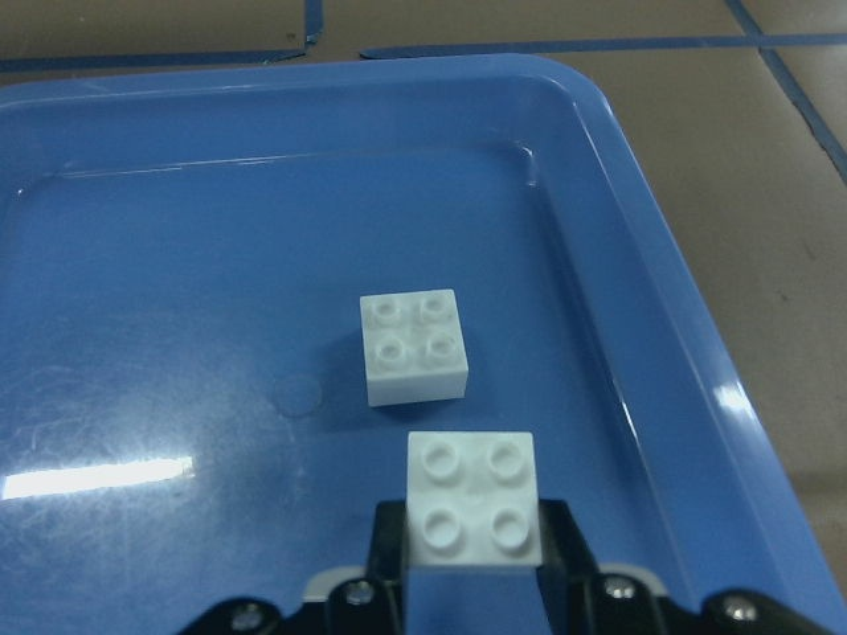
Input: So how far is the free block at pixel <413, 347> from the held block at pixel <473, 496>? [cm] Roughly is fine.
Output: 6cm.
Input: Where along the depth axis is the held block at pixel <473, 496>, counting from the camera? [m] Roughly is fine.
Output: 0.15m.
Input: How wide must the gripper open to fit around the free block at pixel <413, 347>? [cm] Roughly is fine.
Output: 3cm.
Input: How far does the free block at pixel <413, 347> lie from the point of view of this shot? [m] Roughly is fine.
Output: 0.19m.
